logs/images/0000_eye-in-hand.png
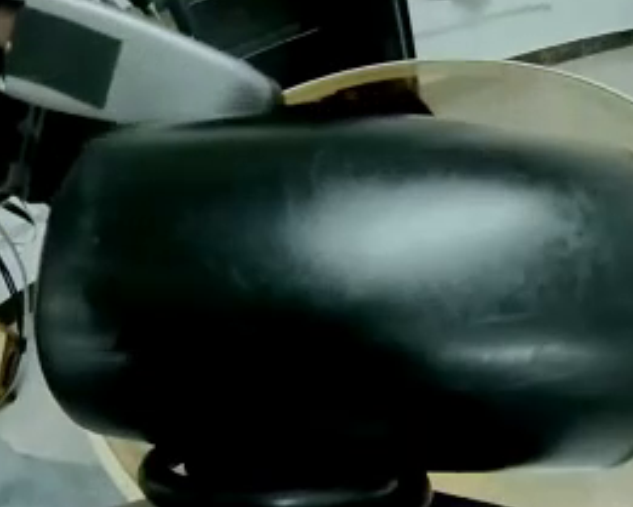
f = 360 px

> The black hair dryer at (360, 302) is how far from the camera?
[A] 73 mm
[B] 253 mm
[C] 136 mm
A
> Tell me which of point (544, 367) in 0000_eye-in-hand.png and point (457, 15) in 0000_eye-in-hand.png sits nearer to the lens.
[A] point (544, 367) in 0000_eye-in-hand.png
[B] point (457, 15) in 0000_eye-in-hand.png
A
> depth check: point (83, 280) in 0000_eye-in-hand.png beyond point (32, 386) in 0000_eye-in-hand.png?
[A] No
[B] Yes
A
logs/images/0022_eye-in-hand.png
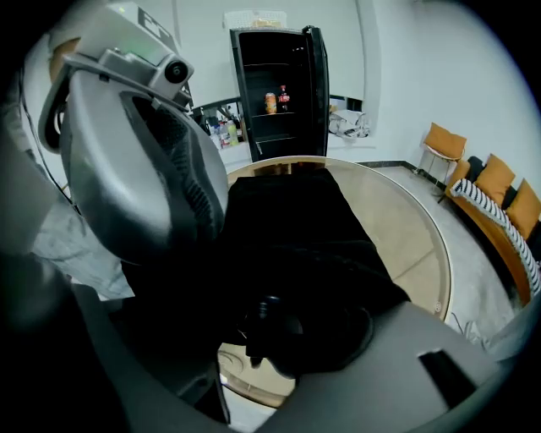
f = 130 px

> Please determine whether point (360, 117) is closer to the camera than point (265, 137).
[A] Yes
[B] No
B
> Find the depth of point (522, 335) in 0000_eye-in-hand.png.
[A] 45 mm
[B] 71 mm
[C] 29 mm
B
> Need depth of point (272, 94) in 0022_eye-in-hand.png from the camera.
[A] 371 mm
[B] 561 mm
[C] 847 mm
B
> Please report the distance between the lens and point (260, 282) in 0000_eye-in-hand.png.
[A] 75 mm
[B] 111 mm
A
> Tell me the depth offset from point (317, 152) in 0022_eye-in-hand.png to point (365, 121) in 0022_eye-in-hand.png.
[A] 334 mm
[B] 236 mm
B
